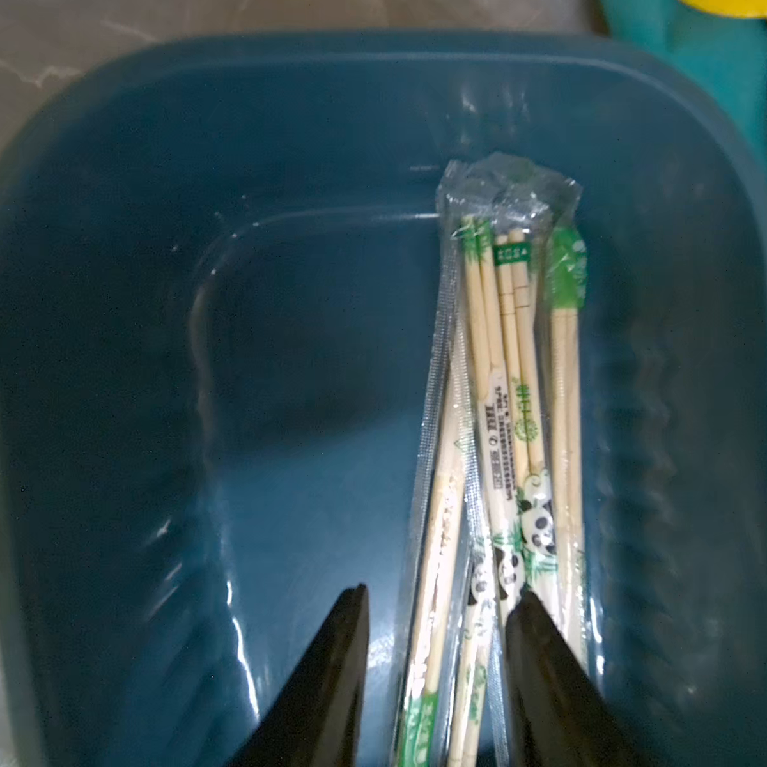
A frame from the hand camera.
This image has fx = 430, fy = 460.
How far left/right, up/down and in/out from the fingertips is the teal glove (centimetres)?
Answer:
9.7 cm right, then 11.3 cm up, then 10.8 cm forward
